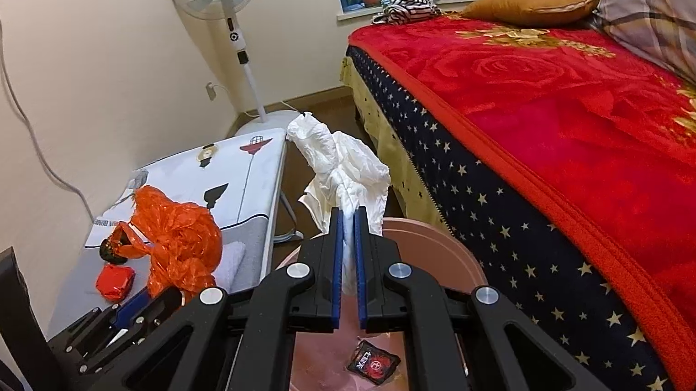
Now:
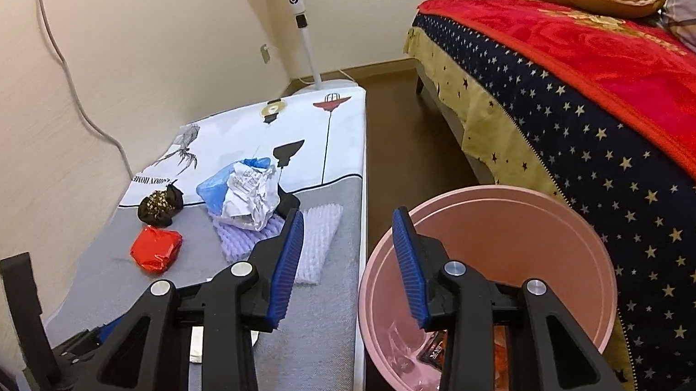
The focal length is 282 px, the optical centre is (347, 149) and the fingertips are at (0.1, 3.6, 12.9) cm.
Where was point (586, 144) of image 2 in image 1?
[453, 179]
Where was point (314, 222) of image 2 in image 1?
[224, 256]
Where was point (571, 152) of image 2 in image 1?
[443, 185]
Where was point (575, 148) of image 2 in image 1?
[446, 182]
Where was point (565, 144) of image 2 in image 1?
[439, 178]
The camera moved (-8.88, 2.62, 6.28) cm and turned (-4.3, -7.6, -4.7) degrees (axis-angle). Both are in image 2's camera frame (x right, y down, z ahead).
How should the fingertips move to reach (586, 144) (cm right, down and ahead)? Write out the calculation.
Same point in image 1: (453, 179)
Lens distortion: too large to triangulate
Estimated depth ≈ 19.9 cm
Right of the camera ≈ 23.3 cm
Down from the camera ≈ -0.5 cm
From the fingertips = (right, down, depth) - fingertips = (23.3, -0.5, 19.9) - (0.1, 3.6, 12.9) = (23.2, -4.1, 7.0) cm
Between the fingers? no
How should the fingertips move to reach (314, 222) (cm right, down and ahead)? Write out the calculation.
Same point in image 1: (224, 256)
Lens distortion: too large to triangulate
Estimated depth ≈ 29.9 cm
Right of the camera ≈ -3.6 cm
Down from the camera ≈ 8.0 cm
From the fingertips = (right, down, depth) - fingertips = (-3.6, 8.0, 29.9) - (0.1, 3.6, 12.9) = (-3.7, 4.4, 17.0) cm
Between the fingers? no
